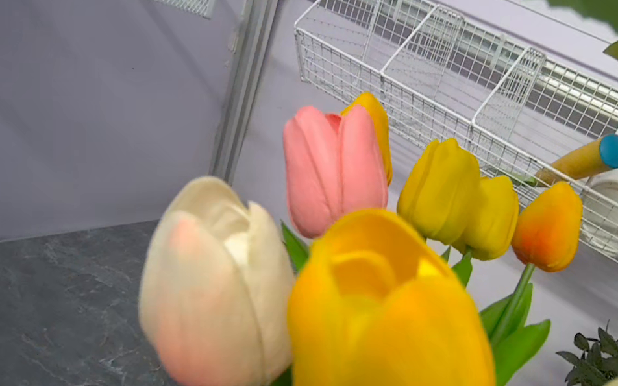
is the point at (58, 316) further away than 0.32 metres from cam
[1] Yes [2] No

1

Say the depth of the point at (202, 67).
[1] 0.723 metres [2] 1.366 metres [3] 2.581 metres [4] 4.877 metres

1

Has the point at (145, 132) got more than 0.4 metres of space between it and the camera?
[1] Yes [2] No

1

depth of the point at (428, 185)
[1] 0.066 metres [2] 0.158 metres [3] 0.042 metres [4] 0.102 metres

2

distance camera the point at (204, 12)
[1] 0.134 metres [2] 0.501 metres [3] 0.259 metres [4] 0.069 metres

2

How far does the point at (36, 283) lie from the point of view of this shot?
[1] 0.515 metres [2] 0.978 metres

1

